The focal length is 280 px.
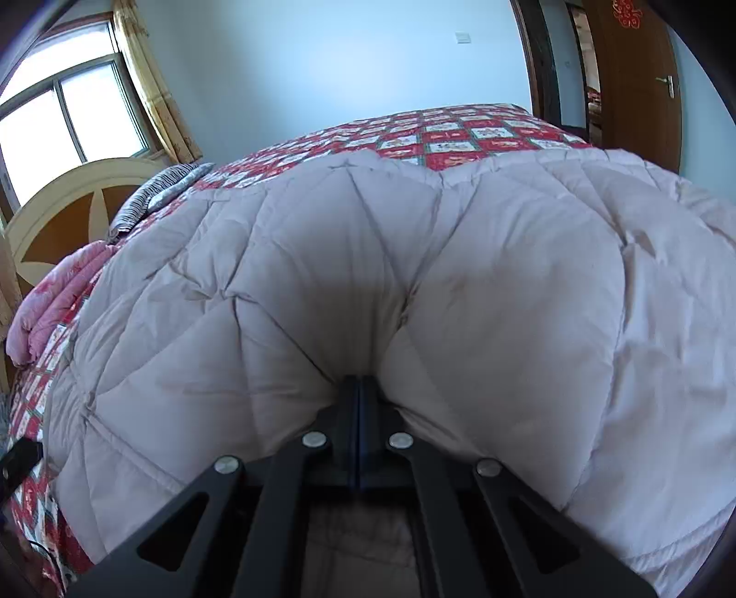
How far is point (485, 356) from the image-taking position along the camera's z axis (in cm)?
8.3

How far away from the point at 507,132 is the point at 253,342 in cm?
57.2

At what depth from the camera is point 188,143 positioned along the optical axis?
4.444ft

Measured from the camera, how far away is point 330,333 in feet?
0.369

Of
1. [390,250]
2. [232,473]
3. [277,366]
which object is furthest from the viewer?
[390,250]

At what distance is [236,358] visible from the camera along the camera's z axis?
0.100 m

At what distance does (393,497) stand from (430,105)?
6.830ft

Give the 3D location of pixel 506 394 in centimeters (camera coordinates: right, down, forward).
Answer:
(4.4, 2.4, 7.4)

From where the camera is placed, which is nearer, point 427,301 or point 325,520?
point 325,520

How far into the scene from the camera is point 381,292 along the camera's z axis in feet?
0.385

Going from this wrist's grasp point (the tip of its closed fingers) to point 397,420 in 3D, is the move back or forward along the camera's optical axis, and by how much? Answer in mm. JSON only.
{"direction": "back", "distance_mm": 42}

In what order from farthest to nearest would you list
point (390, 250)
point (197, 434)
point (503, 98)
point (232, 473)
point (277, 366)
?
point (503, 98) → point (390, 250) → point (277, 366) → point (197, 434) → point (232, 473)

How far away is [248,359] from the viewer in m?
0.101

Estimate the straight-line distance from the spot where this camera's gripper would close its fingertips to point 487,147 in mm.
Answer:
423

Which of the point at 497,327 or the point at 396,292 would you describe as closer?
the point at 497,327

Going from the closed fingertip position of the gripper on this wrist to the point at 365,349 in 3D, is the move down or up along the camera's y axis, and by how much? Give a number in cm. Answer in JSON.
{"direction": "up", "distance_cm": 2.2}

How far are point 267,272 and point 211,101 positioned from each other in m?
2.450

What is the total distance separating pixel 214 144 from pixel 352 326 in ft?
8.206

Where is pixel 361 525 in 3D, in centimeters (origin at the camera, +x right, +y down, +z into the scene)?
(0.0, 5.9, 6.3)

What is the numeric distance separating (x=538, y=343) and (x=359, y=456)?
63 millimetres

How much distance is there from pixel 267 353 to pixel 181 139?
79.71 inches

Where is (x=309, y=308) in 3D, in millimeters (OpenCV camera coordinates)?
(-21, -3, 113)

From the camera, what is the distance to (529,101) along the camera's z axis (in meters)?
1.270

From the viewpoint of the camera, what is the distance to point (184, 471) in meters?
0.072

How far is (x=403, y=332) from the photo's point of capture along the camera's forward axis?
0.356ft

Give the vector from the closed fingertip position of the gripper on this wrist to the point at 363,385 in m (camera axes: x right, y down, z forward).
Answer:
(0.000, -0.010, -0.027)

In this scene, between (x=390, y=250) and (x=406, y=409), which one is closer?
(x=406, y=409)
